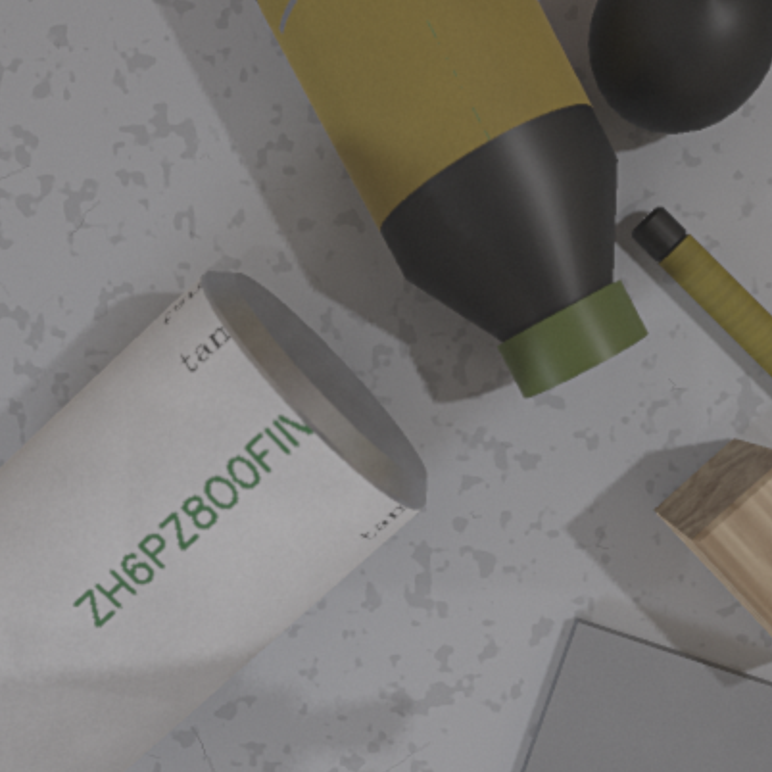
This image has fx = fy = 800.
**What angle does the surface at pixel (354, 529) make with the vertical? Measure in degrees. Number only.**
38

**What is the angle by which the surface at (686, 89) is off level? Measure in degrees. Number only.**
51

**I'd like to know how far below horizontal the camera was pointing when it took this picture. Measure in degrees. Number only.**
84

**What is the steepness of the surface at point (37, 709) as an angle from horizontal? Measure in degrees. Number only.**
19

